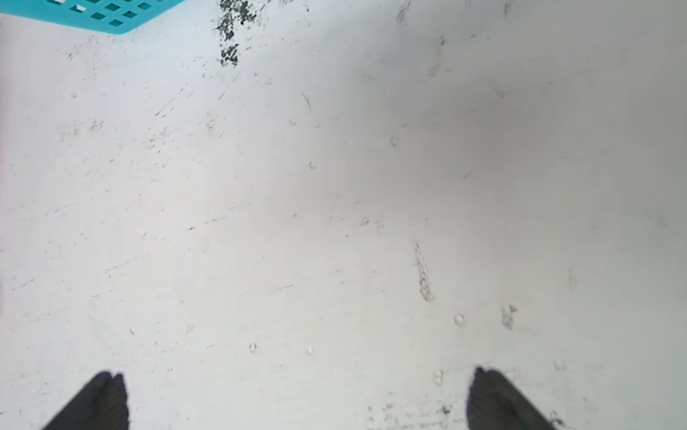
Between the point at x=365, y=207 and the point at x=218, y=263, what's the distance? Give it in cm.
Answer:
7.8 cm
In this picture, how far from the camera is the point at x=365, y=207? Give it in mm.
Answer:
203 mm
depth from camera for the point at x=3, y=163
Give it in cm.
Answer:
28.0 cm
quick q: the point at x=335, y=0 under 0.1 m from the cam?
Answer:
nope
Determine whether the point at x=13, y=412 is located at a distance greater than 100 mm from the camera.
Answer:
yep
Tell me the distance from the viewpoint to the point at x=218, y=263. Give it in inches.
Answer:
8.8 in
